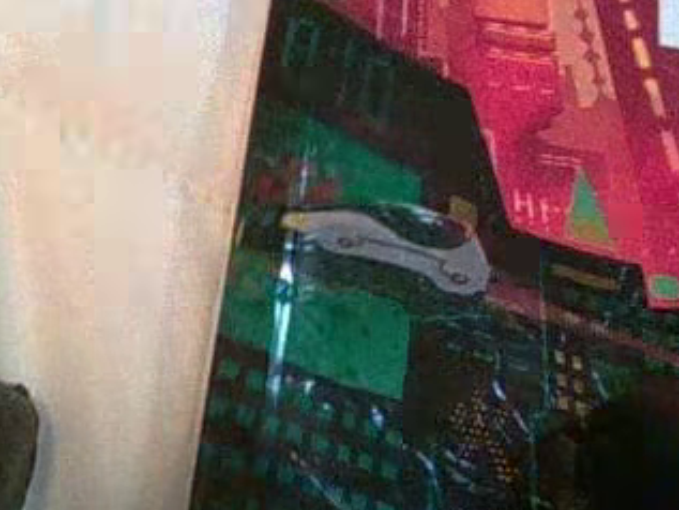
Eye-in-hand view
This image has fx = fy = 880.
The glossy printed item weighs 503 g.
- Using depth, how far is pixel <341, 440> from pixel <97, 508>, in inches?
- Roughly 1.1 inches.
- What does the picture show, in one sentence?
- It shows a blurry close-up of a shiny, colourful printed picture with a grey car-like shape, next to a pale surface.
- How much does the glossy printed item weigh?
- 503 g
- Is pixel <255, 138> more than 2 inches from where the picture was taken? Write 1 for yes and 0 for no.
- 1
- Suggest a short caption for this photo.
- Glossy car and city artwork
- How far back from the lens is the point at pixel <470, 256>, in inches?
- Roughly 4.4 inches.
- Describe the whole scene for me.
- A dark, shiny printed surface fills most of the view, showing a grey car-like shape, green patches and a bright red area at the upper right. A pale beige surface runs down the left side, with a dark object at the lower left edge. The image is blurry, and there are streaks of reflected light on the print.
- Please determine how far apart the point at pixel <470, 256> and pixel <198, 5> are. In inches, please.
- Roughly 2.0 inches.
